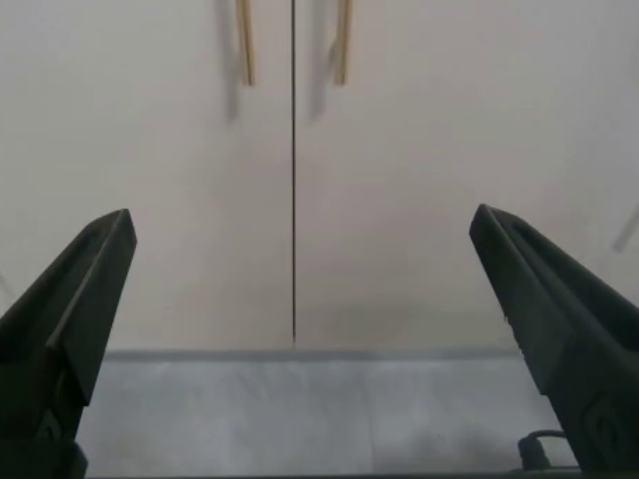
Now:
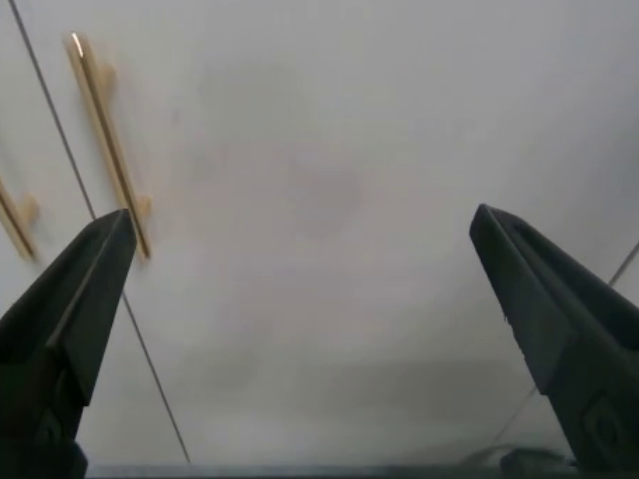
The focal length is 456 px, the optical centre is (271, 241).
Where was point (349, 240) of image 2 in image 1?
[492, 112]
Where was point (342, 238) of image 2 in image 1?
[487, 111]
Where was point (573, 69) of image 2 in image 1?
out of view
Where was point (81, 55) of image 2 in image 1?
out of view
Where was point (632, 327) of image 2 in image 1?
on the gripper
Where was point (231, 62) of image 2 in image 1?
out of view
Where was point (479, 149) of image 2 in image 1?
[598, 34]
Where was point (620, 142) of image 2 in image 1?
out of view
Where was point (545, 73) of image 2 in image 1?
out of view
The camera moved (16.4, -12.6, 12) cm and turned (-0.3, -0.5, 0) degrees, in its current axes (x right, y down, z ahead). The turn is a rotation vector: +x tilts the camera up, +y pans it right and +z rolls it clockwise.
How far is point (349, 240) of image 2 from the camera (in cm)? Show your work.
Match in image 1: (492, 112)
Lens distortion: small
Corrected for the turn = (492, 112) rotated by (0.3, 0.5, 0) degrees = (497, 109)
Shift in x = 497 - 349 = 148 px
Pixels from centre = 497 - 271 = 226 px
Depth = (focal length × move right - pixels from centre × move ahead) / shift = (456 × 16.4 - 226 × 12) / 148 = (7478.4 - 2712) / 148 = 4766.4 / 148 = 32.2 cm
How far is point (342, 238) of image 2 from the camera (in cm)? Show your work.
Match in image 1: (487, 111)
Lens distortion: small
Corrected for the turn = (487, 111) rotated by (0.3, 0.5, 0) degrees = (492, 108)
Shift in x = 492 - 342 = 150 px
Pixels from centre = 492 - 271 = 221 px
Depth = (focal length × move right - pixels from centre × move ahead) / shift = (456 × 16.4 - 221 × 12) / 150 = (7478.4 - 2652) / 150 = 4826.4 / 150 = 32.2 cm
